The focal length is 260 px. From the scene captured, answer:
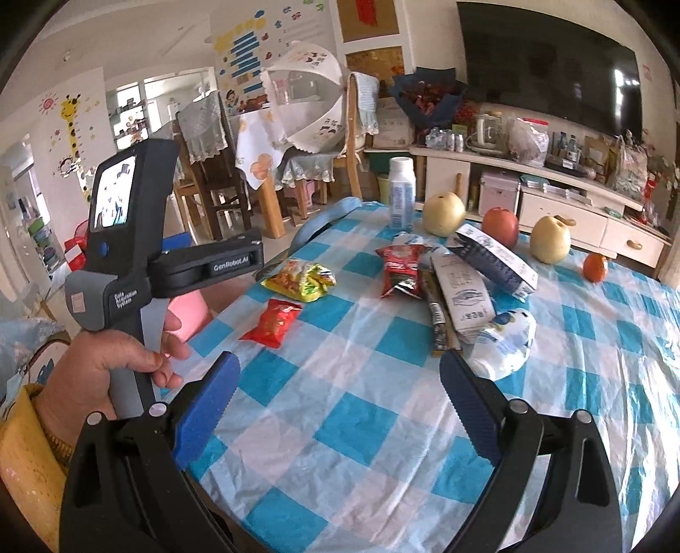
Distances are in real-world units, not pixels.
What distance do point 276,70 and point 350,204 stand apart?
3.211 feet

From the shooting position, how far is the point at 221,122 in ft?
3.311

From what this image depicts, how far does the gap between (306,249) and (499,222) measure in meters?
0.339

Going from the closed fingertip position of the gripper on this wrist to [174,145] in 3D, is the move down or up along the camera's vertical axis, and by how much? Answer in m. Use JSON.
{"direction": "up", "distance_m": 0.124}

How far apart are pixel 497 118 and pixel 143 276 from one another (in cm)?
160.3

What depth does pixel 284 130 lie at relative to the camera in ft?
3.741

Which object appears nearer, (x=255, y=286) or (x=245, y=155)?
(x=255, y=286)

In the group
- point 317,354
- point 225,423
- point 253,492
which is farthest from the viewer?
point 317,354

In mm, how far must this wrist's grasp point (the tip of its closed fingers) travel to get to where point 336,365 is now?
138

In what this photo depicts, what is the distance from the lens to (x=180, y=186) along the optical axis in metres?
1.560

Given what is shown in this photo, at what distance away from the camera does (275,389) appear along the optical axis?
239 millimetres

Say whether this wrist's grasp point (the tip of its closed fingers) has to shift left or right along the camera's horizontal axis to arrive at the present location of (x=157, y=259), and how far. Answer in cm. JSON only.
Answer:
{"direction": "left", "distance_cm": 11.2}

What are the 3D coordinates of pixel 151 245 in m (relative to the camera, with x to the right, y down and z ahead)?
(-0.113, -0.021, 0.124)

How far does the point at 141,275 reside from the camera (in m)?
0.116

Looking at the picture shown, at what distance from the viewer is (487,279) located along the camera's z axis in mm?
313

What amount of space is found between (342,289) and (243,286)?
0.164 metres

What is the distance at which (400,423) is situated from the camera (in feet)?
0.653

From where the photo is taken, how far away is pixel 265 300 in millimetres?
354

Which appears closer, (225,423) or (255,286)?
(225,423)

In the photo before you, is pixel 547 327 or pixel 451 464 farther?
pixel 547 327

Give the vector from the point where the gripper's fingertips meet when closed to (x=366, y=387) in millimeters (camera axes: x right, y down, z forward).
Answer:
(21, 64, 104)

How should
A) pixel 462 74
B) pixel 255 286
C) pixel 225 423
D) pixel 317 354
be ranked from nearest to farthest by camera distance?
pixel 225 423
pixel 317 354
pixel 255 286
pixel 462 74

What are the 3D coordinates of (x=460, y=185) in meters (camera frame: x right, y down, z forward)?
(0.632, -0.517, 1.240)

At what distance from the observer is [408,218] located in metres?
0.465

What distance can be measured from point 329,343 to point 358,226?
29.4 cm

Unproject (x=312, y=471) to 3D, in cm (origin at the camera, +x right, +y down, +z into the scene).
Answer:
(-2.4, 15.3, 17.1)

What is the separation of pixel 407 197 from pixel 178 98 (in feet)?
17.551
